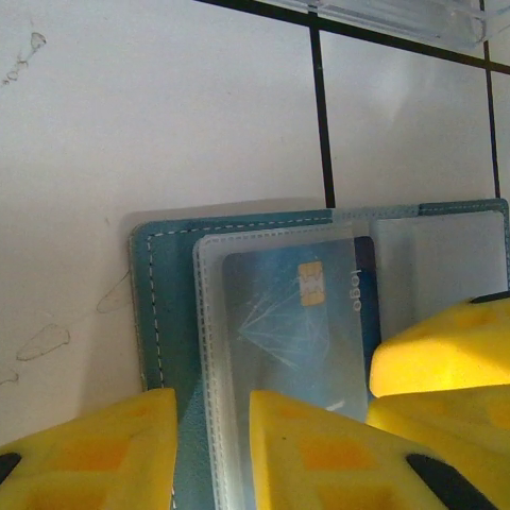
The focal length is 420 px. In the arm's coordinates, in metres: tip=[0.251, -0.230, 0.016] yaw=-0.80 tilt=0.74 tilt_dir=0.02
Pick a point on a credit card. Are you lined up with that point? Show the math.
Credit card: at (292, 329)
Where the gripper would land if it went straight down: (204, 406)
Error right in the picture ≈ 0.025 m
Error up in the picture ≈ 0.017 m
Picture right, in the arm's axes = (cos(yaw), sin(yaw)) = (cos(-0.80), sin(-0.80)) = (0.697, -0.717)
Picture up, in the arm's axes = (-sin(yaw), cos(yaw)) = (0.717, 0.697)
Move = error right · picture right + error up · picture up = 0.025 · (0.697, -0.717) + 0.017 · (0.717, 0.697) = (0.030, -0.006) m
Goal = tip + move = (0.251, -0.230) + (0.030, -0.006) = (0.281, -0.236) m
Distance to move = √(0.030² + (-0.006)²) = 0.031 m
Lined up (within 0.02 m)? 0.031 ≥ 0.02, so no
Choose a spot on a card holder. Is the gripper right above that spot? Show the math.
Card holder: at (146, 308)
Where the gripper would land if it went straight down: (204, 406)
Error right in the picture ≈ -0.014 m
Error up in the picture ≈ 0.023 m
Picture right, in the arm's axes = (cos(yaw), sin(yaw)) = (cos(-0.80), sin(-0.80)) = (0.697, -0.717)
Picture up, in the arm's axes = (-sin(yaw), cos(yaw)) = (0.717, 0.697)
Move = error right · picture right + error up · picture up = -0.014 · (0.697, -0.717) + 0.023 · (0.717, 0.697) = (0.007, 0.026) m
Goal = tip + move = (0.251, -0.230) + (0.007, 0.026) = (0.258, -0.204) m
Distance to move = √(0.007² + 0.026²) = 0.027 m
Lined up (within 0.02 m)? 0.027 ≥ 0.02, so no
